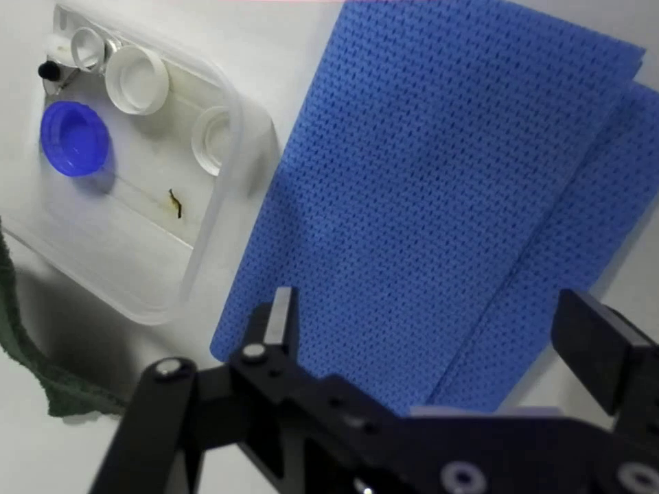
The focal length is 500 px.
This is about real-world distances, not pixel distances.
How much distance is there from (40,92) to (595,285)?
30.4 cm

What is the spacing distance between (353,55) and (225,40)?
0.236 feet

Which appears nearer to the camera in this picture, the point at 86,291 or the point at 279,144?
the point at 279,144

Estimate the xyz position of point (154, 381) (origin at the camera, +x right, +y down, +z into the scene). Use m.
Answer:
(-0.037, 0.028, 0.107)

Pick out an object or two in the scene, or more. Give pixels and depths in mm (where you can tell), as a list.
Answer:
- clear container (125, 220)
- blue towel (421, 171): 204 mm

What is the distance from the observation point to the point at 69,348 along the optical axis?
341 mm

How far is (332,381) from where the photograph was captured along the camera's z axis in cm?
9.8

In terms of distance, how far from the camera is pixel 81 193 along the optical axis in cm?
29.7

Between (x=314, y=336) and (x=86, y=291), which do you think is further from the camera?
(x=86, y=291)

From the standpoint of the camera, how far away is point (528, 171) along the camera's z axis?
0.18 metres

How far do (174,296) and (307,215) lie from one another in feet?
0.35

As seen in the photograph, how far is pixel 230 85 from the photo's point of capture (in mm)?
224

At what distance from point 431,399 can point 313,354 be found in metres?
0.06

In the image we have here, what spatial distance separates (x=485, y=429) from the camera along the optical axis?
85 millimetres

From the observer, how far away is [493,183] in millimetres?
193

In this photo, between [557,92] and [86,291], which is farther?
[86,291]

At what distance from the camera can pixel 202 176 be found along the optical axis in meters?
0.26

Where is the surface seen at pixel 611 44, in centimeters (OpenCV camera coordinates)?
(8.9, -6.4, 15.8)
